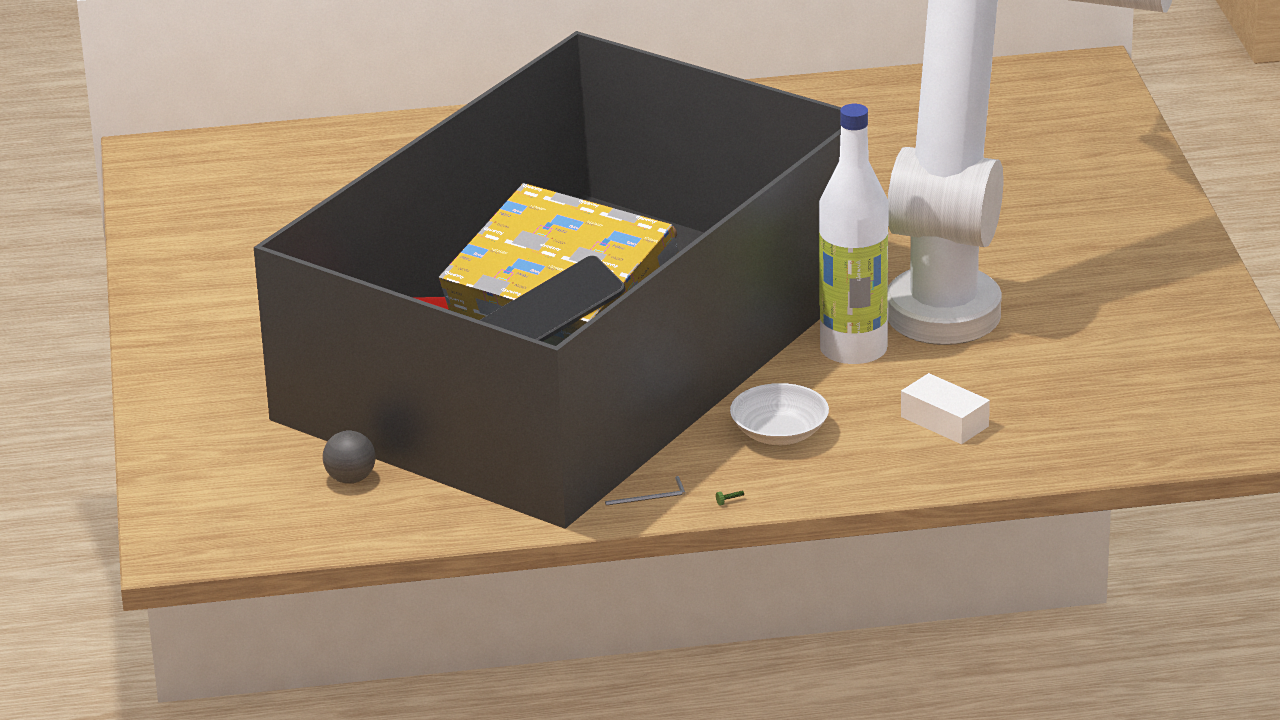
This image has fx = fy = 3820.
the ball broader than 0.03m
[A] No
[B] Yes

[B] Yes

real length of the phone?
[A] 0.13m
[B] 0.21m

[A] 0.13m

Judging by the image, how wide do you think the bottle is?
[A] 0.21m
[B] 0.15m
[C] 0.07m
[D] 0.10m

[C] 0.07m

Estimate, in the real 3D scene, the distance from the phone @ 559,300 to the hex key @ 650,496.
[A] 0.41m
[B] 0.23m

[B] 0.23m

